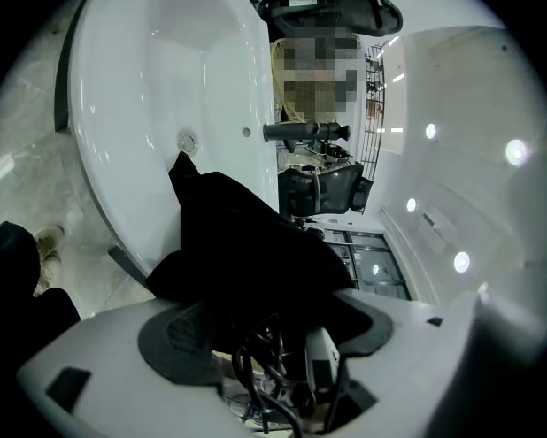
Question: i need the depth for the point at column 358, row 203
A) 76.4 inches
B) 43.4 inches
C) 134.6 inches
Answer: B

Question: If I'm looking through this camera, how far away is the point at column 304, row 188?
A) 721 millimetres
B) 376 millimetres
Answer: A

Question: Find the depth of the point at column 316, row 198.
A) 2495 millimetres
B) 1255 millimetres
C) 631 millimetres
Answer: C

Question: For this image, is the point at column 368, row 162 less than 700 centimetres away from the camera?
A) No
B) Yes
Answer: B

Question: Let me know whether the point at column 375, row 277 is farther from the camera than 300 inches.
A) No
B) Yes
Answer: A

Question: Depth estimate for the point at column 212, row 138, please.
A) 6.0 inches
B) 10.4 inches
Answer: B

